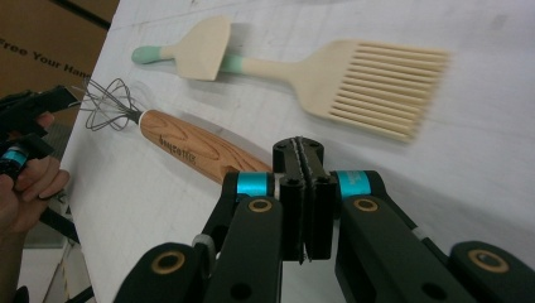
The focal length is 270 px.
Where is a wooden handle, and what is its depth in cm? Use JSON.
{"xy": [216, 158], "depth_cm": 11.5}
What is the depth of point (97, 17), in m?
1.613
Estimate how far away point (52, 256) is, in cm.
254.2
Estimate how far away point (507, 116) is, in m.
0.070
